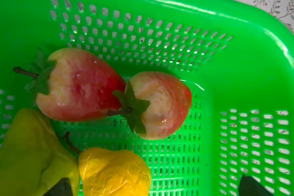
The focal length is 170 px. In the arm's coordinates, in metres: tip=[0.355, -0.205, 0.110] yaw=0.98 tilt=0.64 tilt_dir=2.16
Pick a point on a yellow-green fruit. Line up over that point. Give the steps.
Yellow-green fruit: pixel (16, 168)
Going straight down, the gripper lands at: (138, 162)
Error right in the image ≈ -0.081 m
Error up in the image ≈ 0.006 m (measured parallel to the ground, though from here the point appears below the landing spot)
Image right, in the arm's axes = (cos(yaw), sin(yaw)) = (cos(0.98), sin(0.98)) = (0.557, 0.830)
Image up, in the arm's axes = (-sin(yaw), cos(yaw)) = (-0.830, 0.557)
Move = error right × image right + error up × image up = -0.081 × (0.557, 0.830) + 0.006 × (-0.830, 0.557) = (-0.050, -0.064) m
New position = tip + move = (0.355, -0.205) + (-0.050, -0.064) = (0.305, -0.269) m
Distance to move = √((-0.050)² + (-0.064)²) = 0.081 m
Lined up already (within 0.02 m)? 0.081 ≥ 0.02, so no
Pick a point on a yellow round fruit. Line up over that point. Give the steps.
Yellow round fruit: pixel (115, 187)
Going straight down, the gripper lands at: (138, 162)
Error right in the image ≈ -0.019 m
Error up in the image ≈ -0.013 m
Image right, in the arm's axes = (cos(yaw), sin(yaw)) = (cos(0.98), sin(0.98)) = (0.557, 0.830)
Image up, in the arm's axes = (-sin(yaw), cos(yaw)) = (-0.830, 0.557)
Move = error right × image right + error up × image up = -0.019 × (0.557, 0.830) + (-0.013) × (-0.830, 0.557) = (0.000, -0.023) m
New position = tip + move = (0.355, -0.205) + (0.000, -0.023) = (0.355, -0.228) m
Distance to move = √(0.000² + (-0.023)²) = 0.023 m
Lined up already (within 0.02 m)? 0.023 ≥ 0.02, so no
